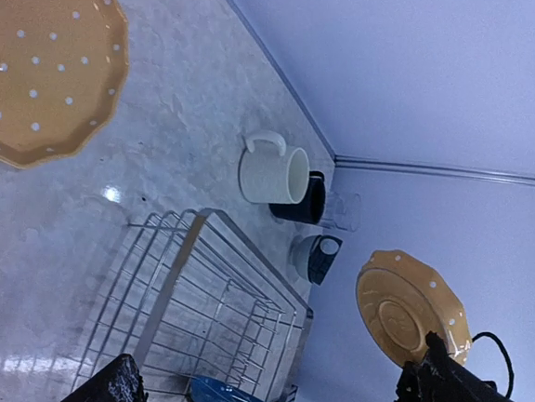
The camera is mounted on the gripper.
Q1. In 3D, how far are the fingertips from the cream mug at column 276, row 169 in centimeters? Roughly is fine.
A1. 42 centimeters

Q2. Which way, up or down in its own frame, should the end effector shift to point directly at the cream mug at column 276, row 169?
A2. down

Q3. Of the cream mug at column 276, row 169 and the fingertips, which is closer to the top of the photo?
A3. the cream mug at column 276, row 169

